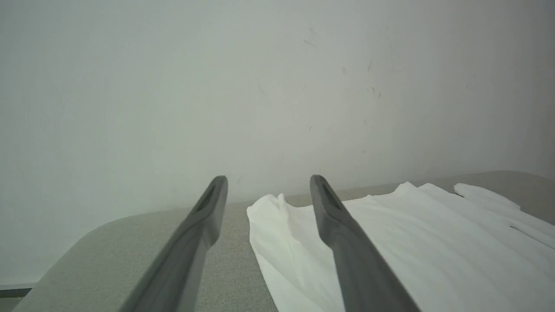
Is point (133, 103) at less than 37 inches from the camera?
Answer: yes
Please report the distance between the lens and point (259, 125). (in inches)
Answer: about 21.1 inches
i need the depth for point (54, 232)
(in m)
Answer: about 0.595 meters
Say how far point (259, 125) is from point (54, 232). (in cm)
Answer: about 67.6 centimeters
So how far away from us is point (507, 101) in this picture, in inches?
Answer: about 22.8 inches
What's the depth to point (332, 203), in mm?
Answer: about 87 millimeters
